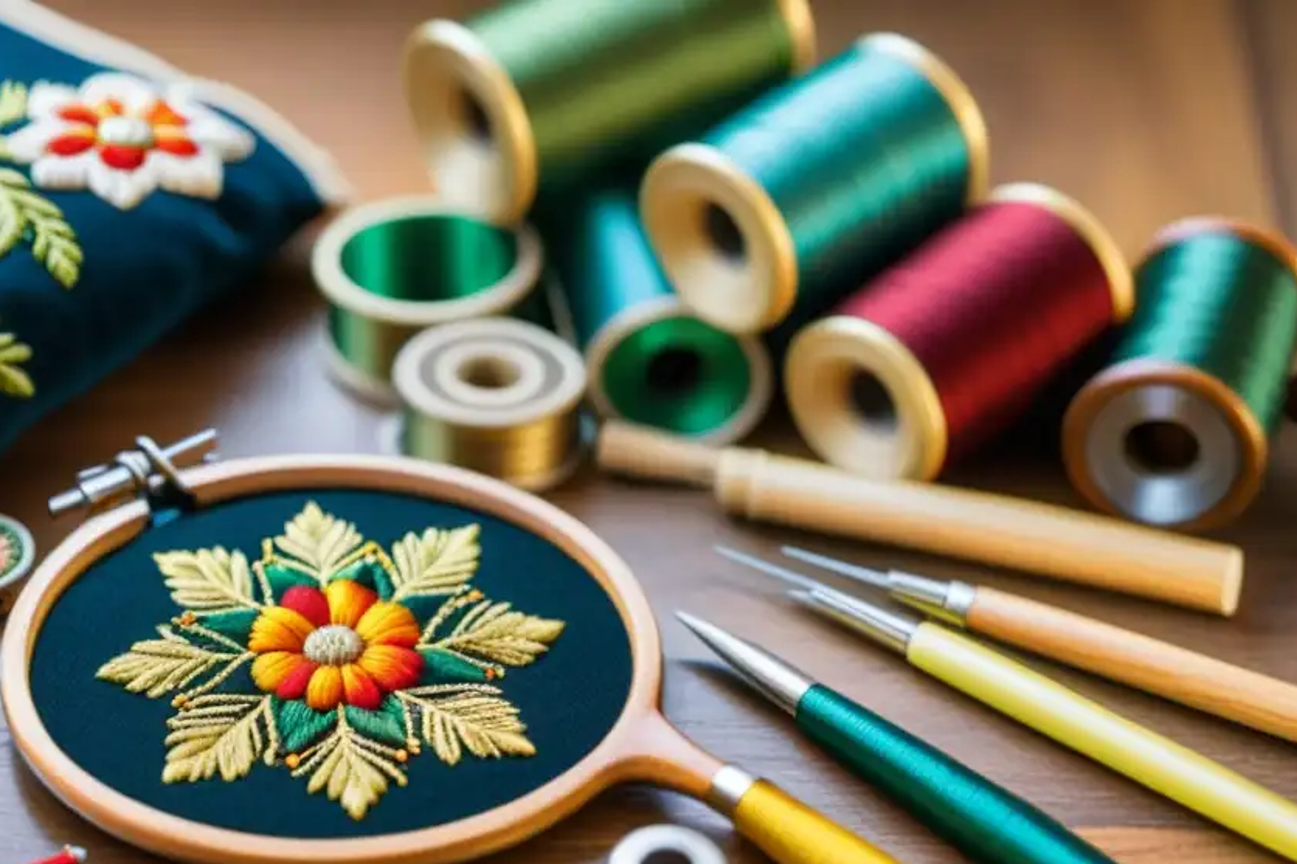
Compute the norm of the vector from the wooden handled awl near x=940, y=521 to the cream thread spool near x=415, y=281. Roughly is fine. Spell it out.
Sixteen centimetres
Looking at the picture, what's the actual width of the green thread spool near x=815, y=186? Roughly is fine. Spell it out.
Five centimetres
Roughly how long would you say the cream thread spool near x=415, y=281 is? Roughly is fine. Spell it out.
Five centimetres
From end to end, how long is the wooden handled awl near x=940, y=521? Roughly is fine. Spell it out.
Fourteen centimetres
Roughly how long would you say the thread spool near x=958, y=337 is? Roughly is fine. Spell it out.
Eight centimetres
how long the green thread spool near x=815, y=186 in real life
Roughly is fine. Spell it out.
Eight centimetres
